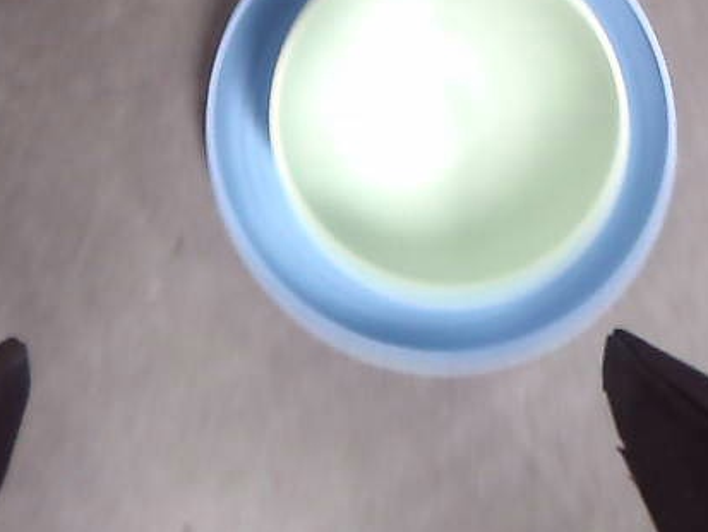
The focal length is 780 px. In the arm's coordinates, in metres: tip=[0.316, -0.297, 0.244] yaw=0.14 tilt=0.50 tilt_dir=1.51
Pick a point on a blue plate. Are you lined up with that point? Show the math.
Blue plate: at (381, 326)
Going straight down, the gripper lands at: (270, 301)
Error right in the picture ≈ 0.047 m
Error up in the picture ≈ -0.011 m
Picture right, in the arm's axes = (cos(yaw), sin(yaw)) = (cos(0.14), sin(0.14)) = (0.990, 0.140)
Picture up, in the arm's axes = (-sin(yaw), cos(yaw)) = (-0.140, 0.990)
Move = error right · picture right + error up · picture up = 0.047 · (0.990, 0.140) + (-0.011) · (-0.140, 0.990) = (0.048, -0.004) m
Goal = tip + move = (0.316, -0.297) + (0.048, -0.004) = (0.364, -0.301) m
Length of the move = √(0.048² + (-0.004)²) = 0.048 m
Lined up (within 0.02 m)? 0.048 ≥ 0.02, so no
